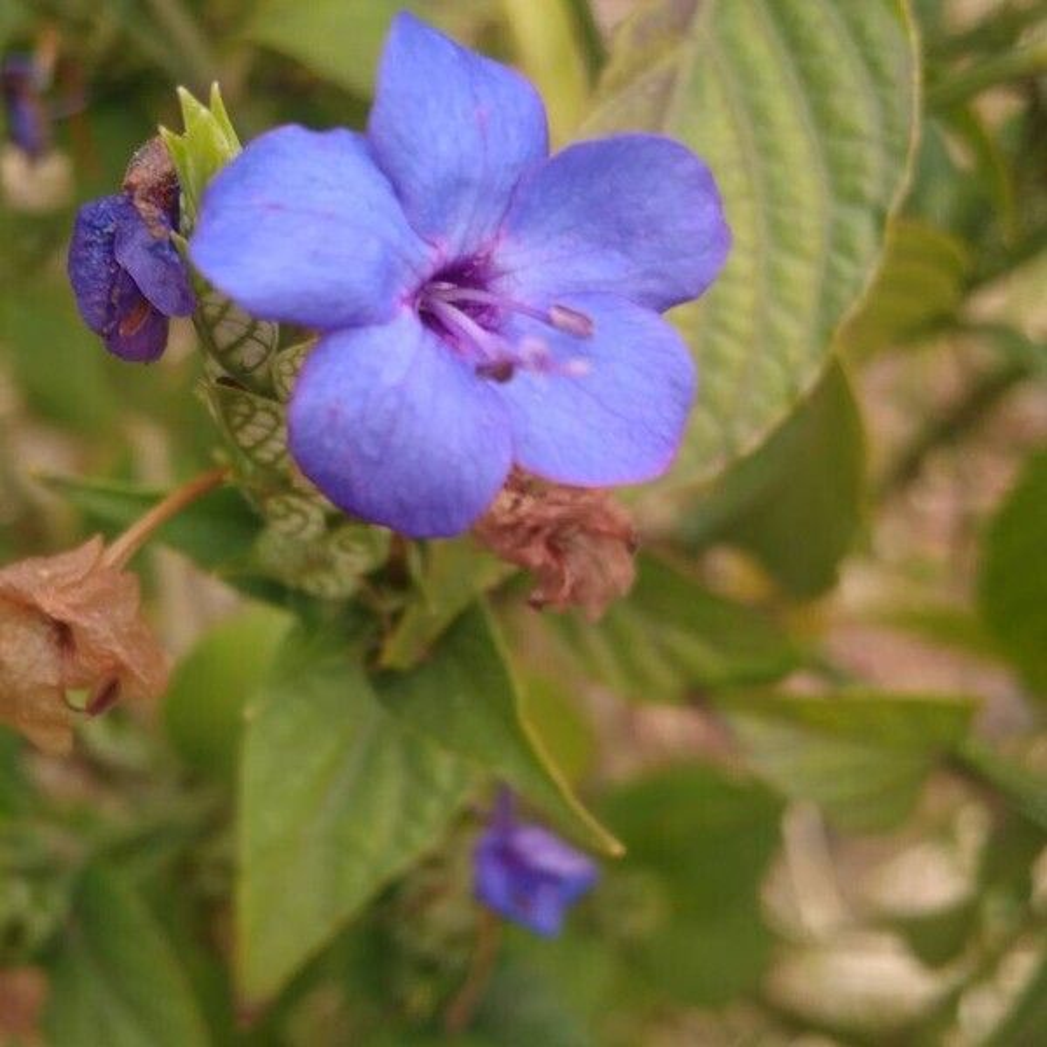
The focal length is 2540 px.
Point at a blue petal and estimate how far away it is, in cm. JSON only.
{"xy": [452, 135], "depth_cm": 14.1}
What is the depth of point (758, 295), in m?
0.174
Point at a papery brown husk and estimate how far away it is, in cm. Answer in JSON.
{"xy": [562, 541], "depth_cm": 15.3}
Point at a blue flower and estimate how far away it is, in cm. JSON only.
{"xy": [468, 287], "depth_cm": 14.7}
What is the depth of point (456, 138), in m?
0.141
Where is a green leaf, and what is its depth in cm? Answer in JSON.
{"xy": [327, 808], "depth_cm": 17.6}
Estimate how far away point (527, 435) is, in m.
0.139
